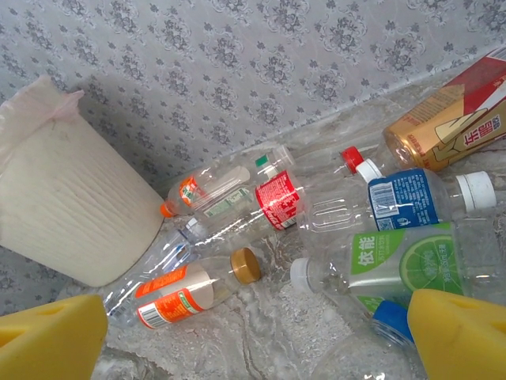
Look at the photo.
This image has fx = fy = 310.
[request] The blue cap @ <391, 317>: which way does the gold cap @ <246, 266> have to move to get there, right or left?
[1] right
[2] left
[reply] [1]
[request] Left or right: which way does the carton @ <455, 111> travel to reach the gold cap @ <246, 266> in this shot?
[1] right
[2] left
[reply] [2]
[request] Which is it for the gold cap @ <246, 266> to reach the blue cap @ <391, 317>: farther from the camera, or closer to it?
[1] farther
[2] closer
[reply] [2]
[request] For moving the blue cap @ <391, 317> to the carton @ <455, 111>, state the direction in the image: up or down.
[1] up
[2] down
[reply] [1]
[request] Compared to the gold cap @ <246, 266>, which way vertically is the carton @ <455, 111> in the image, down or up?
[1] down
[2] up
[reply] [2]
